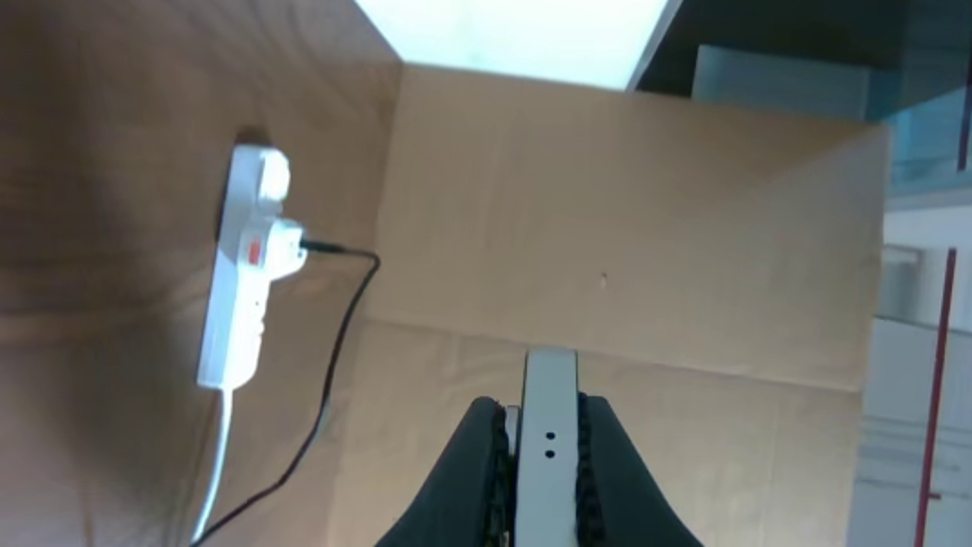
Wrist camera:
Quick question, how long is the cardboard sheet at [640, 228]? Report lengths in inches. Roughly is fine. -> 30 in or so.
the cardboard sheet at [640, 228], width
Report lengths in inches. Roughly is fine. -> I'd say 16 in.
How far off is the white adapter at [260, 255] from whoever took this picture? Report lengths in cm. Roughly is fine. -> 47 cm from the camera.
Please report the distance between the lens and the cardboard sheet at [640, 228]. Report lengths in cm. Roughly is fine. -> Somewhere near 90 cm.
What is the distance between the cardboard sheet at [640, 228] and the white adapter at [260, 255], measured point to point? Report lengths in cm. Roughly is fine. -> The distance is about 57 cm.
